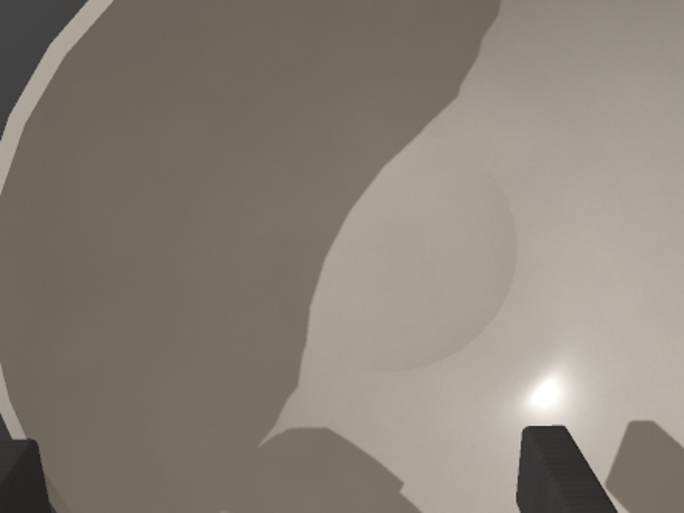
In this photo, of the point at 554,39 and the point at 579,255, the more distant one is the point at 579,255.
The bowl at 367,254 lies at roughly 18.7 centimeters from the camera.
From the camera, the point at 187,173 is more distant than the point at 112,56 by 4.0 centimeters.
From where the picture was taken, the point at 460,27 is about 15.3 centimeters away.
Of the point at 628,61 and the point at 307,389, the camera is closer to the point at 628,61.
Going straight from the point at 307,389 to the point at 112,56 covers 11.1 centimeters.
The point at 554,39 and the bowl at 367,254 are 7.3 centimeters apart.
